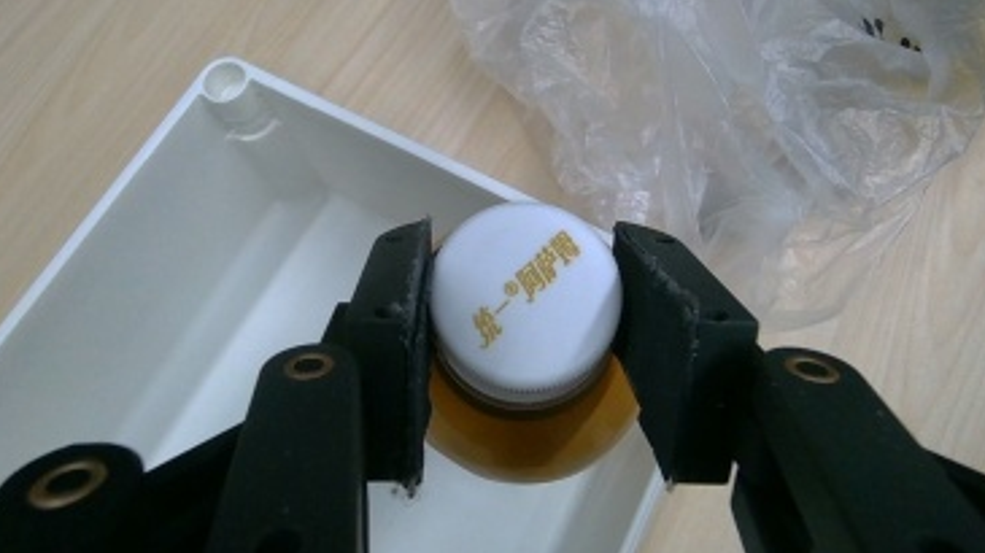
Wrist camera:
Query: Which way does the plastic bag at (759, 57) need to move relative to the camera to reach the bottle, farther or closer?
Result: Closer.
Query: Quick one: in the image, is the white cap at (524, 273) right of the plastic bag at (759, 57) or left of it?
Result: Left.
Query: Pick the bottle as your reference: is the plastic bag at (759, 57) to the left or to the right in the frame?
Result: Right.
